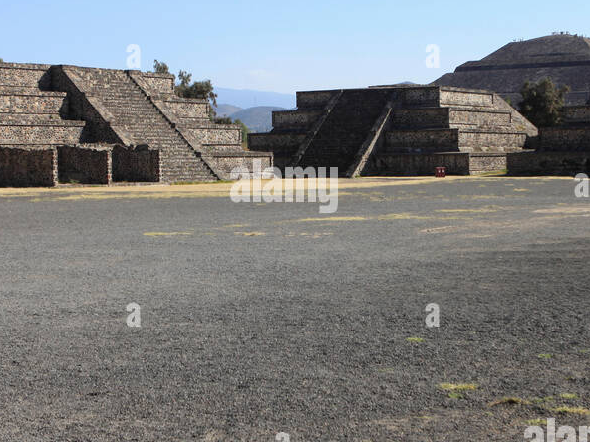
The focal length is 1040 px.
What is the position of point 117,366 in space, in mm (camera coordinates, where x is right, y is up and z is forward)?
(-1233, -1012, 7168)

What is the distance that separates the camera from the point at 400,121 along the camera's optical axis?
52.1 meters

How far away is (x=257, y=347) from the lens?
7760mm

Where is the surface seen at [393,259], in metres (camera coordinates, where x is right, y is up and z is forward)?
(1.26, -0.49, 13.38)

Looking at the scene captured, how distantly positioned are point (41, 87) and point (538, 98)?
38264mm

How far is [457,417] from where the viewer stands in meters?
5.85

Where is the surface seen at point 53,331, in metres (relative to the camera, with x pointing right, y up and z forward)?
(-1.98, -0.90, 8.49)

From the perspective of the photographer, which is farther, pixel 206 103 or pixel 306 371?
pixel 206 103

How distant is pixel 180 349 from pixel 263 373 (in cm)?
102

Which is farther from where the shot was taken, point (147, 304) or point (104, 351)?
point (147, 304)

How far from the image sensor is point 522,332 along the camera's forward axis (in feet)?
26.9

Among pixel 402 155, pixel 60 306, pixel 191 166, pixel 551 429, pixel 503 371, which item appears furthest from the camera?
pixel 402 155

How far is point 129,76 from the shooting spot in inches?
1836

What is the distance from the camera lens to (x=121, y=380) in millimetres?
6758

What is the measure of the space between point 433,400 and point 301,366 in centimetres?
119

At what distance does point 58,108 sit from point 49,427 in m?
37.5

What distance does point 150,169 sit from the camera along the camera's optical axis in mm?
38408

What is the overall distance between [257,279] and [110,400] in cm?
528

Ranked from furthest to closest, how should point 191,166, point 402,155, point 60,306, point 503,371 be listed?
point 402,155 > point 191,166 > point 60,306 > point 503,371

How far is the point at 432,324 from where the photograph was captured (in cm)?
866

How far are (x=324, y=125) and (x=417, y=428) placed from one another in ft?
162

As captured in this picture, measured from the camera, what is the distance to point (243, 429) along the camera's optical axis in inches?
222

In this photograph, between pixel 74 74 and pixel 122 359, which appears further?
pixel 74 74
